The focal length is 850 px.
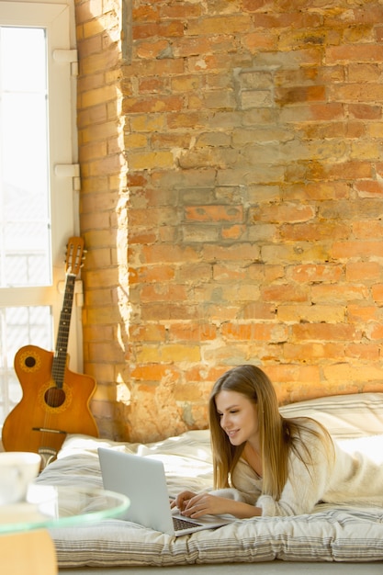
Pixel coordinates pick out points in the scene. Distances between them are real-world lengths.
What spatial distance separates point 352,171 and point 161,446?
162 centimetres

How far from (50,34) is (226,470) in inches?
105

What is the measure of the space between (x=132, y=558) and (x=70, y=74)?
2.84m

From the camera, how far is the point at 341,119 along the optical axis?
4.13 meters

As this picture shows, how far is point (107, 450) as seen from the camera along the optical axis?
260cm

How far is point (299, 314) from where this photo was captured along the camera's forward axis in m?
4.15

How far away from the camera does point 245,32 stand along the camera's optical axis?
4.14 meters

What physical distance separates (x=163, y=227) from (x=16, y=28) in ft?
4.43

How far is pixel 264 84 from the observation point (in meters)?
4.13

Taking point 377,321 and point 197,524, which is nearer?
point 197,524

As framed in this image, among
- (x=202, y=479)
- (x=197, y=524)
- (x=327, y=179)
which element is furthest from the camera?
(x=327, y=179)

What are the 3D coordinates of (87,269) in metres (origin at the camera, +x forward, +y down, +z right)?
(4.45, -0.09, -0.55)

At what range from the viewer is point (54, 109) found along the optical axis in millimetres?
4484

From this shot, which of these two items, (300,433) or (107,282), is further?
(107,282)

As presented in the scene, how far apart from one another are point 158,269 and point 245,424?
5.07 feet

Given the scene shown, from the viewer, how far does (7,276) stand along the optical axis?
4457mm

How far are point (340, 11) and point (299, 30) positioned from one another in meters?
0.22

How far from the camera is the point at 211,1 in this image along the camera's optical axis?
4.16 meters

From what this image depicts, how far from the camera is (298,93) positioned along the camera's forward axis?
4.13 meters

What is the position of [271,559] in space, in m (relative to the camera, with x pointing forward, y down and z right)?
(2.44, 0.79, 0.23)

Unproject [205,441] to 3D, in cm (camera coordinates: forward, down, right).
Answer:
(390, 71, 6)

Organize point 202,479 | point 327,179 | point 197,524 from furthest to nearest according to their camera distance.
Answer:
point 327,179, point 202,479, point 197,524

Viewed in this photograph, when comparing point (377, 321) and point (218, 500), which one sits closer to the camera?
point (218, 500)
